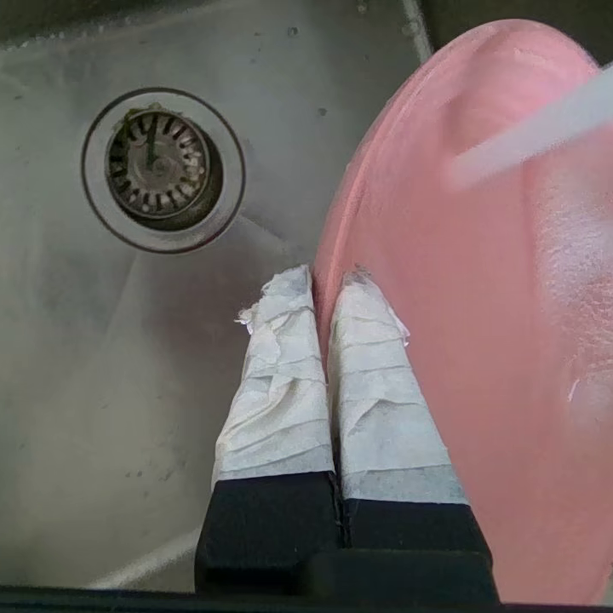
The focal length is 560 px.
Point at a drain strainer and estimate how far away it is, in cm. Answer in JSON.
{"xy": [163, 181], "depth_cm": 41.2}
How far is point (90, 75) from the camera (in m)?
0.391
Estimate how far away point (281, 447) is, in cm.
8.6
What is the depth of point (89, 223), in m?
0.396
